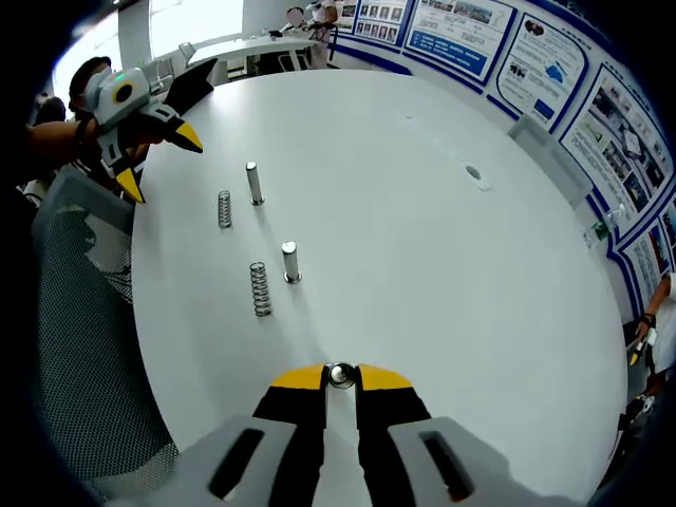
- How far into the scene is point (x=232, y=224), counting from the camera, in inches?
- 9.3 in.
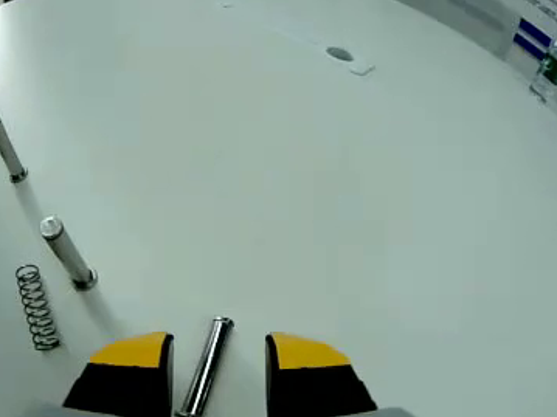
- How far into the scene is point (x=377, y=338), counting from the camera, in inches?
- 7.2 in.
